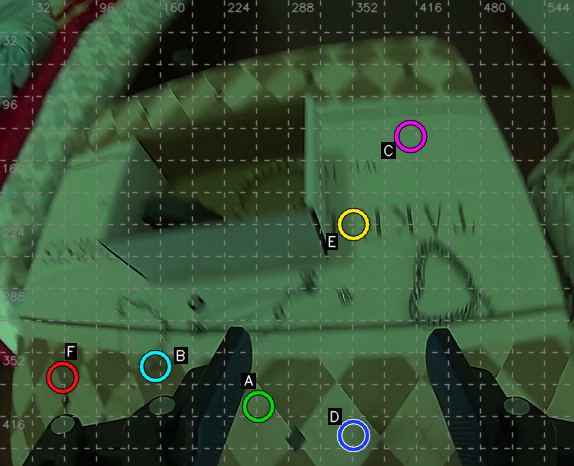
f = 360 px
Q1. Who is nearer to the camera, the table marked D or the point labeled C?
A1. That would be the table marked D.

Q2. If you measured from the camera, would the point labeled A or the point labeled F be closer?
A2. I'd say the point labeled A.

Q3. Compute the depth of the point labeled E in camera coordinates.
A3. Estimated at 11.9 inches.

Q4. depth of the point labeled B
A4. Looks like 11.1 inches.

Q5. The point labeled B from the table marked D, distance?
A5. Just about 6.8 inches.

